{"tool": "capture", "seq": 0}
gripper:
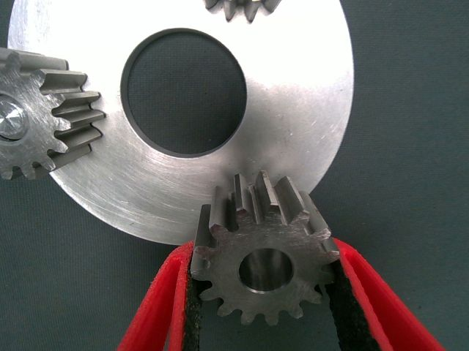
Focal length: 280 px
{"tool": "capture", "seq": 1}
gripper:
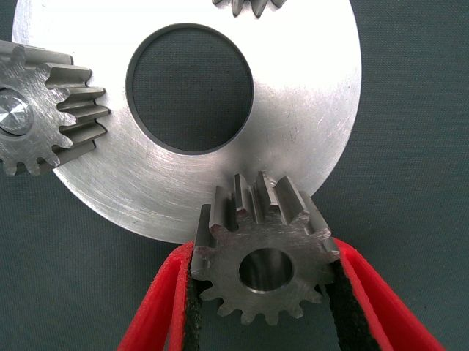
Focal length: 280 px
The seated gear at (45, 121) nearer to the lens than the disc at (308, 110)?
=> Yes
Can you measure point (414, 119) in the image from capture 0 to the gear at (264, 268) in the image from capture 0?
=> 3.8 inches
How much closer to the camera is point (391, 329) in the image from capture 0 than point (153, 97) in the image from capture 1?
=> 2.0 inches
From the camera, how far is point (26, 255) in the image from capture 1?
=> 5.5 inches
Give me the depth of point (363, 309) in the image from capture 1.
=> 2.6 inches
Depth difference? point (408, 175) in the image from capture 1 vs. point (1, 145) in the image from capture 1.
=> 1.7 inches
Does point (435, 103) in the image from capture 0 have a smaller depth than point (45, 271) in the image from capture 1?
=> Yes
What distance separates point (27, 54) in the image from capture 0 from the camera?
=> 3.4 inches
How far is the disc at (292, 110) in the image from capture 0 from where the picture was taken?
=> 4.5 inches
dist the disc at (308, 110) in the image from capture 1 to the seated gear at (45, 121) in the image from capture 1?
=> 3.6 inches
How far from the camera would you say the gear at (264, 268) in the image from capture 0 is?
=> 3.4 inches
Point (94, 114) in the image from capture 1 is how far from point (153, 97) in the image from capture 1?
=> 1.0 inches
